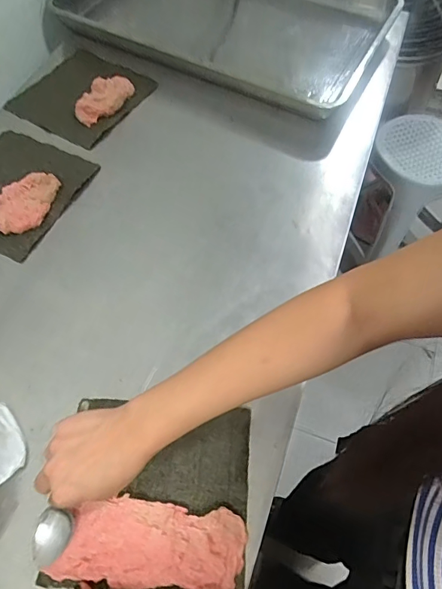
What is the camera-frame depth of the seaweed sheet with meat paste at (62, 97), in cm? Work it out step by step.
Opposite edges: (5, 108), (157, 84)
Actual size across the line of sight ≈ 26.3 cm
Size in pixels = sqrt((157 - 5)^2 + (108 - 84)^2) = 154 px
Focal length ≈ 430 px
Depth = focal length * actual size / size in pixels = 430 * 26.3 / 154 = 73.4 cm
